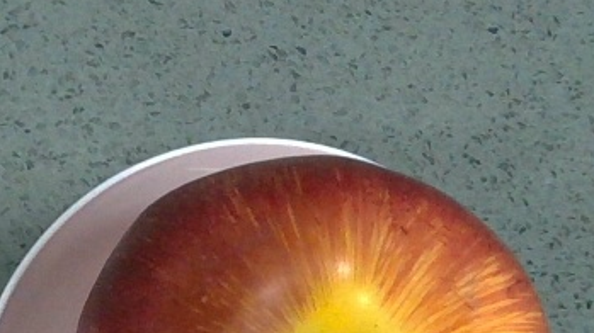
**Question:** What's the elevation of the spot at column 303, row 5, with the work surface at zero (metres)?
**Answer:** 0.000 m

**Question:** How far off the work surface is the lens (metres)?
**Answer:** 0.179 m

